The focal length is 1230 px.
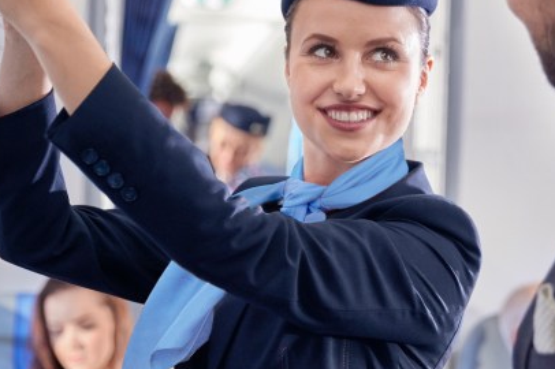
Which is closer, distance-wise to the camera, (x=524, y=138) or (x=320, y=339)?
(x=320, y=339)

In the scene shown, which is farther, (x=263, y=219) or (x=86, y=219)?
(x=86, y=219)

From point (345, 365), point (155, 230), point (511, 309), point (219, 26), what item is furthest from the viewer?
point (219, 26)

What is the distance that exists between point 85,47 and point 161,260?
553 mm

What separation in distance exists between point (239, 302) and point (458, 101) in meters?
3.88

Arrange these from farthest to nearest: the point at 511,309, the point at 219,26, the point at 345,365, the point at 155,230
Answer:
the point at 219,26 > the point at 511,309 > the point at 345,365 > the point at 155,230

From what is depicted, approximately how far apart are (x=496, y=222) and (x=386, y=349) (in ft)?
12.7

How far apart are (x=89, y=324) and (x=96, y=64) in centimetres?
286

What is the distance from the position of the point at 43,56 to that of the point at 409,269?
513 mm

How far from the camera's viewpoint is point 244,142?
19.9ft

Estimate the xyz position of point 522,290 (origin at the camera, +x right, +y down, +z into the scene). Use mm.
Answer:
(936, 404, 4647)

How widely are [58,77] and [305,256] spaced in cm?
34

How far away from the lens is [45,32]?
48.9 inches

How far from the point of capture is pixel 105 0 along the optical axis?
5.13 metres

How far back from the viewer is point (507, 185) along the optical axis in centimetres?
534

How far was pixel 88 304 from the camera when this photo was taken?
4.00 meters

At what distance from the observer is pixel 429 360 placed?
1.60 metres

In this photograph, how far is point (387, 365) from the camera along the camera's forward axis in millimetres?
1566

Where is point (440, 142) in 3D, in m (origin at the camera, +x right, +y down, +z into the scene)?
(0.72, -0.18, 5.41)

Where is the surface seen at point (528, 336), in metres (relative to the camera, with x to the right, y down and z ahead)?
(0.22, 0.14, 1.09)

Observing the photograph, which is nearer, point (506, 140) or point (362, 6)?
point (362, 6)

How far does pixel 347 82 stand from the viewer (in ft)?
5.23

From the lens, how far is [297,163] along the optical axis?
1.82 meters
